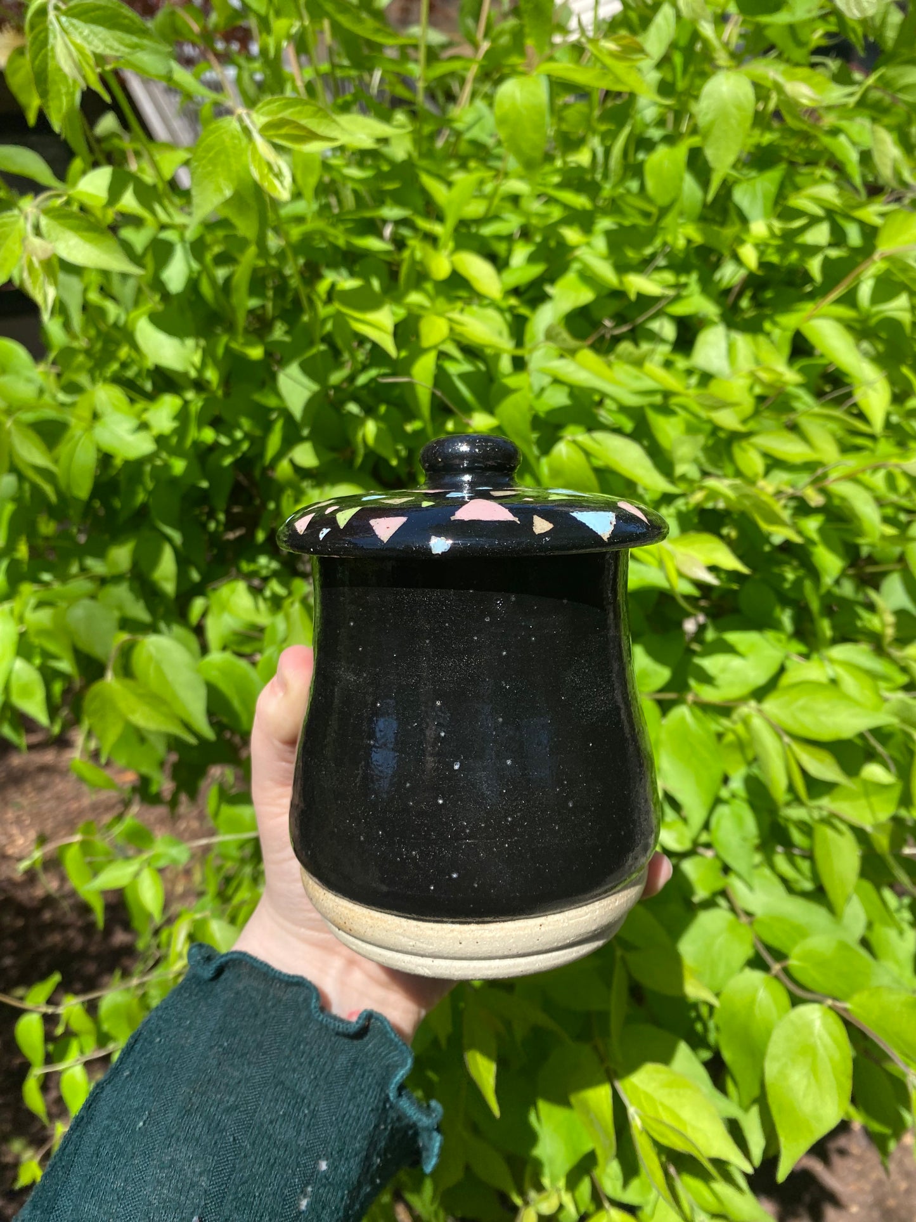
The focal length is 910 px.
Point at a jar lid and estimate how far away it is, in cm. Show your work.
Position in the image: (468, 515)
Edge pixels: (284, 522), (658, 515)
Apparent span = sqrt((658 - 284)^2 + (522 - 515)^2) = 374 px
Actual span ≈ 11.0 cm
Depth = focal length * actual span / apparent span = 910 * 11.0 / 374 = 26.8 cm
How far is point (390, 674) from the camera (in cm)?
29.0
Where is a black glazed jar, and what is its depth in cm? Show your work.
Position in the image: (473, 718)
Edge pixels: (469, 435), (477, 978)
Apparent span = sqrt((477 - 469)^2 + (978 - 435)^2) = 543 px
Actual span ≈ 17.1 cm
Depth = focal length * actual span / apparent span = 910 * 17.1 / 543 = 28.7 cm
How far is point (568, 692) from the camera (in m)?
0.29
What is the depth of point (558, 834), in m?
0.28
